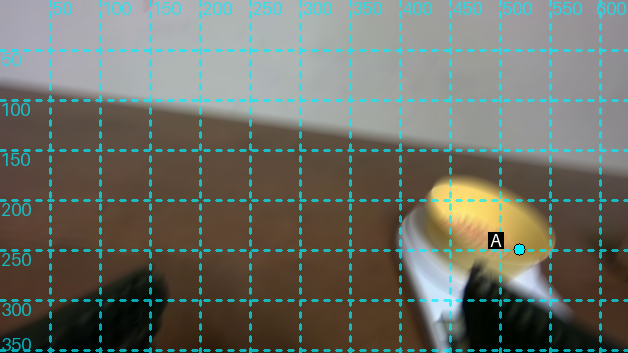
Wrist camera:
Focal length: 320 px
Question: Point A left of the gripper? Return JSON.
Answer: {"answer": false}

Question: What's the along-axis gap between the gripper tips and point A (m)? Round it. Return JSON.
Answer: {"answer_m": 0.19}

